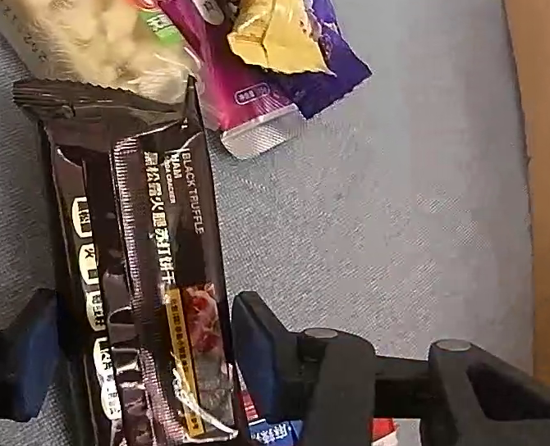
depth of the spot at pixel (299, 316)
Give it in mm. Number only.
211
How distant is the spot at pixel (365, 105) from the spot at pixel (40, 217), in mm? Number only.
147
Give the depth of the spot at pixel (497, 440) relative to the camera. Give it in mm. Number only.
74
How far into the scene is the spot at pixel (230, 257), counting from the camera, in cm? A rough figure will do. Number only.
20
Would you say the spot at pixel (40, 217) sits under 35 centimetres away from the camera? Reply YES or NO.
YES
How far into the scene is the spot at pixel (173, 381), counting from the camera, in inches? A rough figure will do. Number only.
5
